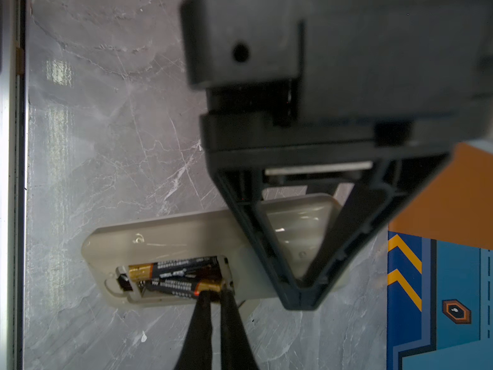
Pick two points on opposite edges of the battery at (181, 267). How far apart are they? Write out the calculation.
Real size ≈ 4.5 cm
Edges: (128, 274), (217, 263)
Size in the image = √((217 − 128)² + (274 − 263)²) = 90 px
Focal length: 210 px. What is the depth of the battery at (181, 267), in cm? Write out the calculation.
Distance from the camera = focal length × real size / size in the image = 210 × 4.5 / 90 = 10.5 cm
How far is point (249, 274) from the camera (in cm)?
9.9
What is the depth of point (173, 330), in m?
0.29
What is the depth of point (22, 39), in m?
0.23
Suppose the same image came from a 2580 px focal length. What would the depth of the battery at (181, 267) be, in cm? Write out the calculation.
Distance from the camera = focal length × real size / size in the image = 2580 × 4.5 / 90 = 129.0 cm
